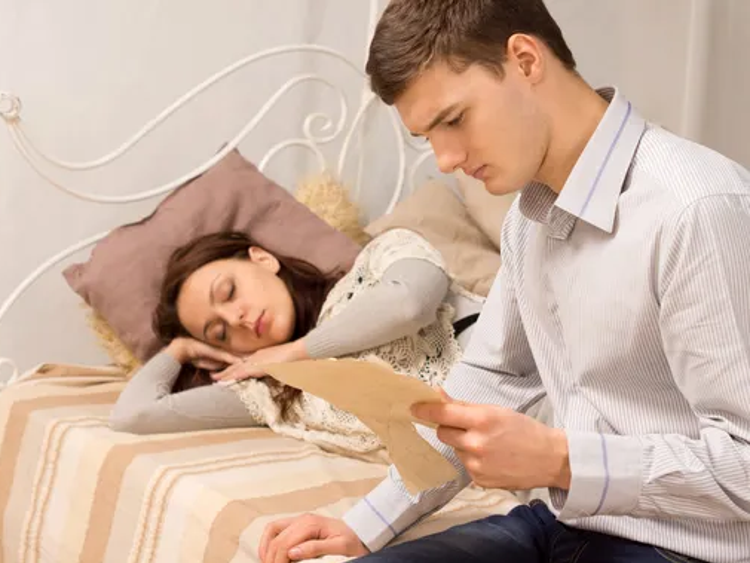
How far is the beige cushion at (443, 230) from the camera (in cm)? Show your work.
Opposite edges: (370, 224), (488, 292)
True size ~ 28.1 cm
Size in the image = sqrt((488 - 370)**2 + (292 - 224)**2) = 136 px
Focal length ~ 1110 px
Depth = focal length * true size / size in the image = 1110 * 28.1 / 136 = 229.3 cm
